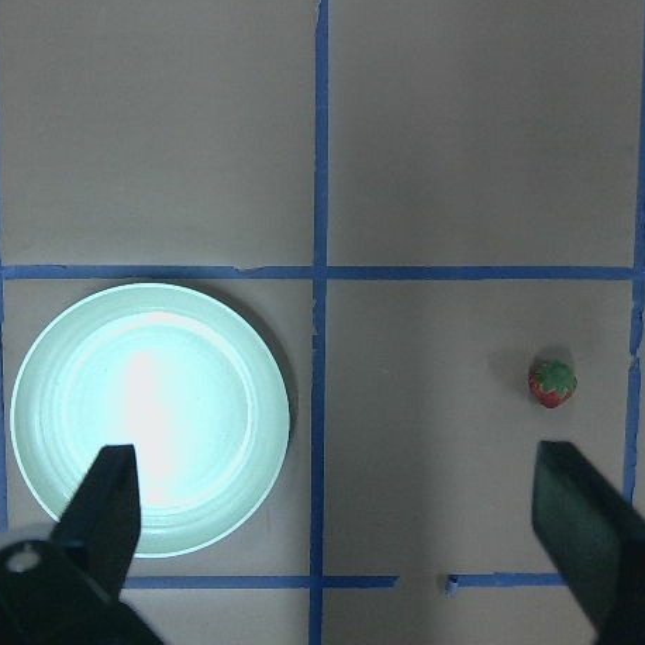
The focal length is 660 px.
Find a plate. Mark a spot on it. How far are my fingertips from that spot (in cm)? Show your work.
Where the fingertips would meet: at (334, 464), depth ~ 15.9 cm
Plate: at (152, 366), depth ~ 48.2 cm
Forward = object depth - fingertip depth = 48.2 - 15.9 = 32.3 cm
Right of the fingertips ~ -11.0 cm
Down from the fingertips ~ 0.7 cm
Straight-line distance = sqrt(forward**2 + right**2 + down**2) = sqrt(32.3**2 + (-11.0)**2 + 0.7**2) = 34.1 cm
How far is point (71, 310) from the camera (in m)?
0.464
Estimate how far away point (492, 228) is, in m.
0.487
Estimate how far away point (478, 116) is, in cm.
48.1
